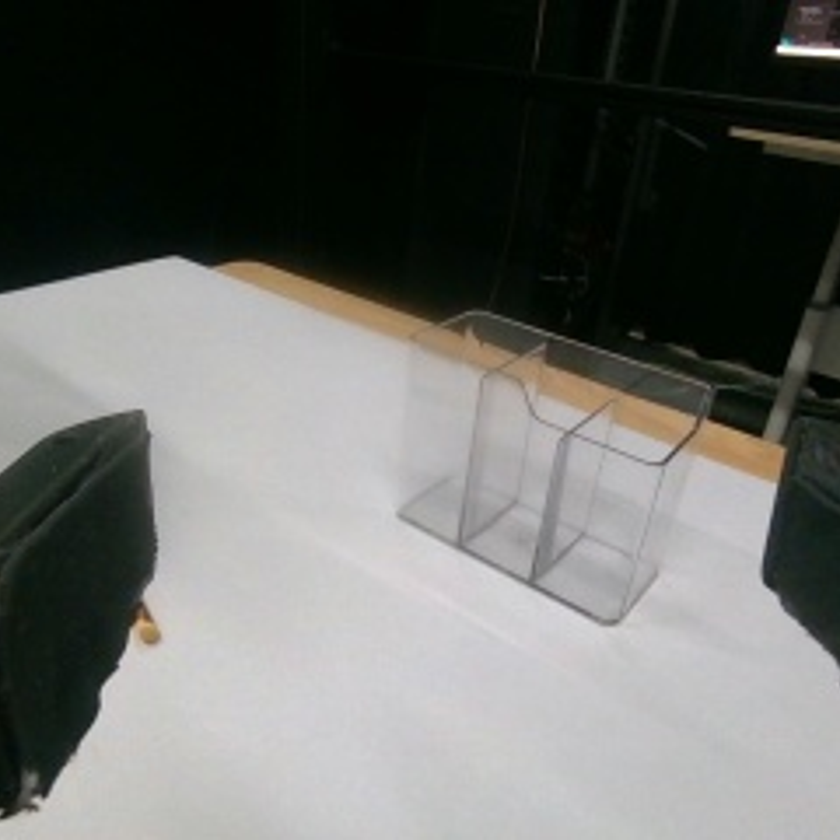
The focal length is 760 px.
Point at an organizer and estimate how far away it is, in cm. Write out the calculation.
Pixel: (551, 428)
Endpoints: (408, 423), (675, 509)
Size in pixels = sqrt((675 - 408)^2 + (509 - 423)^2) = 281 px
Physical size: about 12.9 cm
Depth = focal length * physical size / size in pixels = 760 * 12.9 / 281 = 34.9 cm
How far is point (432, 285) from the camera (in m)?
1.687
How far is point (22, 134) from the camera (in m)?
1.179
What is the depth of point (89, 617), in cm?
7.7
